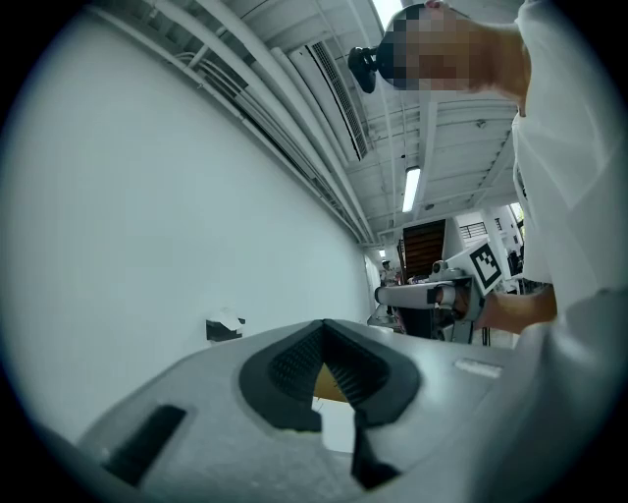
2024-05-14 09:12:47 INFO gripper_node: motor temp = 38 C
Which one is less deep in the scene, the point seen at x=227, y=321 or the point at x=447, y=190? -> The point seen at x=227, y=321
Say whether the point at x=326, y=228 sits closer to the lens than the point at x=353, y=245 does. Yes or no? -> Yes
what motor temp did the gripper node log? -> The gripper node logged a motor temp of 38 C.
What's the as-the-crow-flies distance from the point at x=326, y=228 to the point seen at x=227, y=321 (centimetres)? -> About 191 cm
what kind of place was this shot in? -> Indoors, in a workshop or lab-like room with a plain pale wall and exposed pipes on the ceiling.
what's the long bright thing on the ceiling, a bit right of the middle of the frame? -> a ceiling light
Estimate the camera's range to the point at x=397, y=203. Use centimetres. -> About 291 cm
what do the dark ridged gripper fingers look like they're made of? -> black rubber or soft plastic
